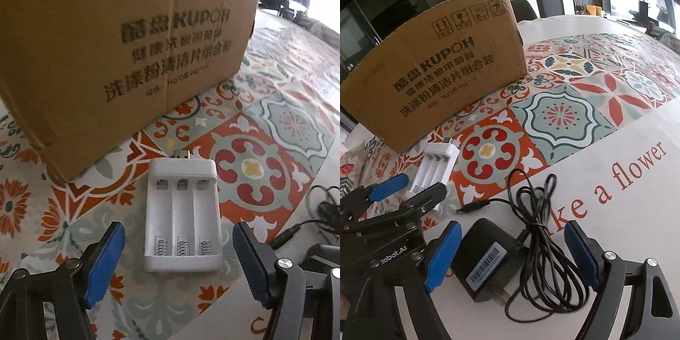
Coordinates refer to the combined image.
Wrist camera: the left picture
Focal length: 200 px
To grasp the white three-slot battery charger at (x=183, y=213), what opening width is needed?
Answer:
I'd put it at 47 millimetres.
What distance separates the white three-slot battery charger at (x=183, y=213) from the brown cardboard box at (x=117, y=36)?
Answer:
Roughly 111 millimetres in a straight line.
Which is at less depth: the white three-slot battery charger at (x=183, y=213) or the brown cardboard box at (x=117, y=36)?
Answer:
The brown cardboard box is closer to the camera.
